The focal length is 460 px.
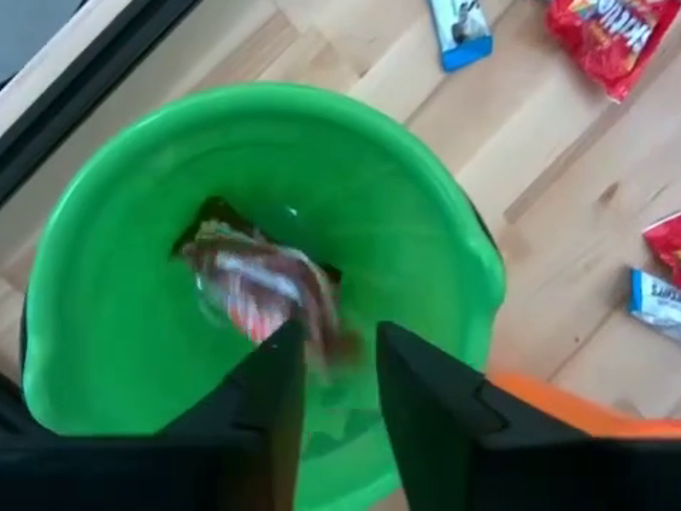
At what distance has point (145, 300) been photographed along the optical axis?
8.82 inches

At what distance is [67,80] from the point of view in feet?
0.783

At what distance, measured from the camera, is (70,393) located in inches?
5.89

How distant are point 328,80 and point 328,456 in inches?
8.40

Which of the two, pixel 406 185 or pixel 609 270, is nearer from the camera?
pixel 406 185

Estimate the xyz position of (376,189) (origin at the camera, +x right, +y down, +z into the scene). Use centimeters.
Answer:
(1.5, -2.8, 20.0)

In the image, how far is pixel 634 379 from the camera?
0.371 meters

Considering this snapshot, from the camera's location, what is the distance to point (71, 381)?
15.2 cm

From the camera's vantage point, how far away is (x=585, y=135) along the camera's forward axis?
1.081 feet

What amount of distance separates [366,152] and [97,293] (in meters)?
0.117

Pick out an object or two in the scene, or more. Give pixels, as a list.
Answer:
- brown-and-red candy (261,284)

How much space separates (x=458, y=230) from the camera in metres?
0.170

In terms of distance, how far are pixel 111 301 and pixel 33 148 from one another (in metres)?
0.127

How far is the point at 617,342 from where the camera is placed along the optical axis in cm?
36.2

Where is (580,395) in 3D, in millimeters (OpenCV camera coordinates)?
(181, 106, 362)

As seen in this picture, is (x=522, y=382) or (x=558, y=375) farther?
(x=558, y=375)

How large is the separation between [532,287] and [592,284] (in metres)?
0.048
